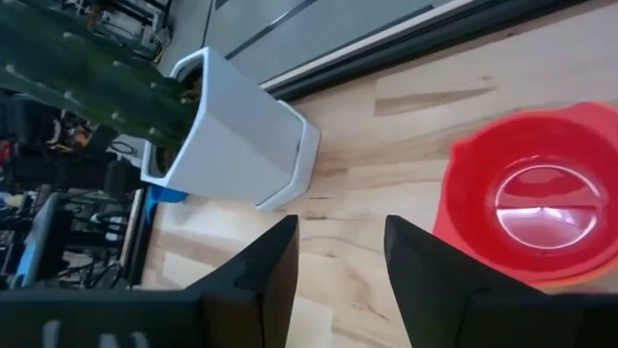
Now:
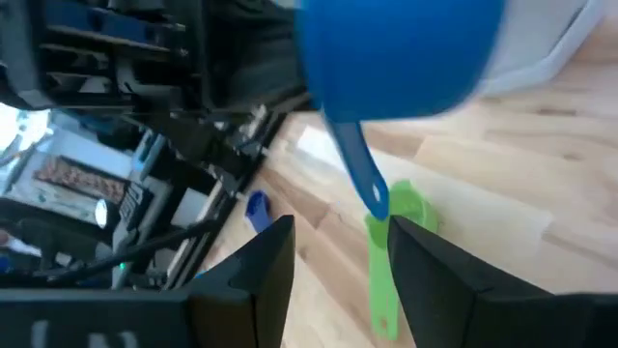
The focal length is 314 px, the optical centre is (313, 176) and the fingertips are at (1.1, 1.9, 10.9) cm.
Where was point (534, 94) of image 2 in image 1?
[301, 202]
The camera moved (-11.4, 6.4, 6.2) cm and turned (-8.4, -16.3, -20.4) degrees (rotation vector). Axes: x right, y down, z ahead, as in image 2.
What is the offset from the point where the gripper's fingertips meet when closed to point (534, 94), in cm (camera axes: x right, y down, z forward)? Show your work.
Same point in image 1: (301, 202)
Lens distortion: small
Without the rotation = (301, 202) rotated by (8.4, 16.3, 20.4) degrees = (390, 167)
Disparity in x = 390 - 534 = -144 px
Pixels from centre = 390 - 313 = 77 px
Depth = (focal length * move right - pixels from centre * move ahead) / disparity = (314 * (-11.4) - 77 * 6.2) / (-144) = (-3579.6 - 477.4) / (-144) = -4057 / (-144) = 28.2 cm
Right of the camera ~ 20.1 cm
Down from the camera ~ -7.5 cm
From the fingertips = (right, down, depth) - fingertips = (20.1, -7.5, 28.2) - (1.1, 1.9, 10.9) = (19.0, -9.4, 17.3) cm
Between the fingers? no
